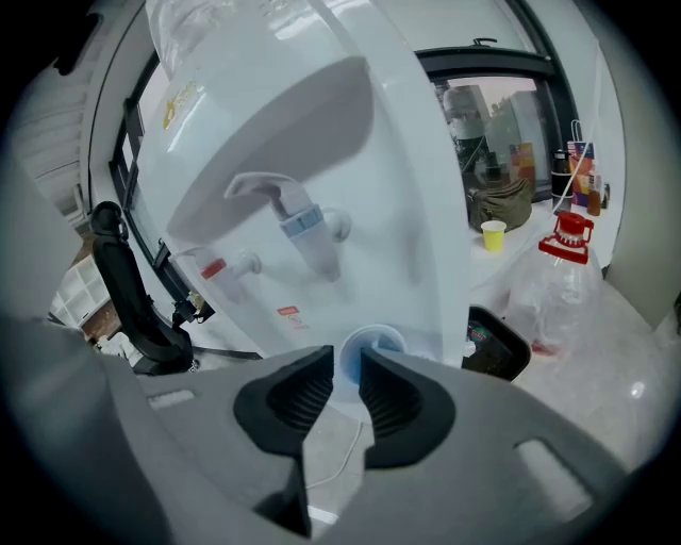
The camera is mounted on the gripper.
the depth at point (x=449, y=265)? Use a full sentence.
The camera sees point (x=449, y=265) at a depth of 4.2 inches.
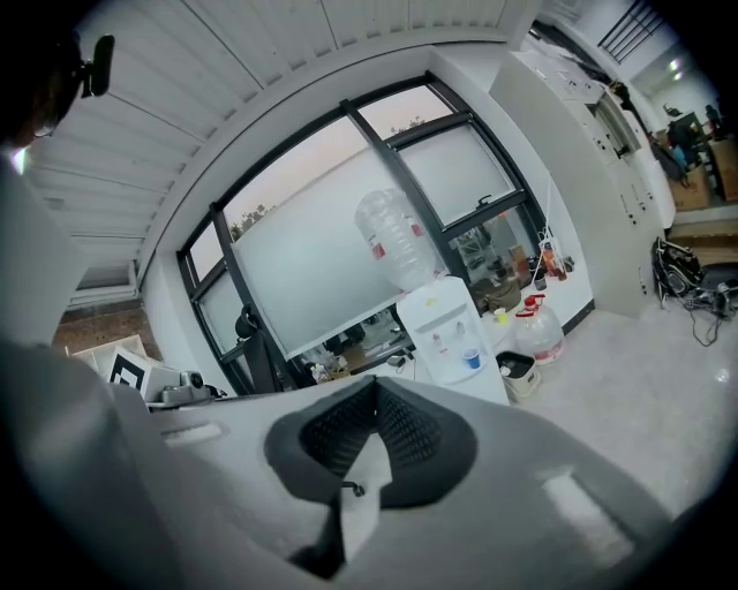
the depth at point (x=223, y=198)? Use a full sentence.
The camera sees point (x=223, y=198) at a depth of 56.4 inches.
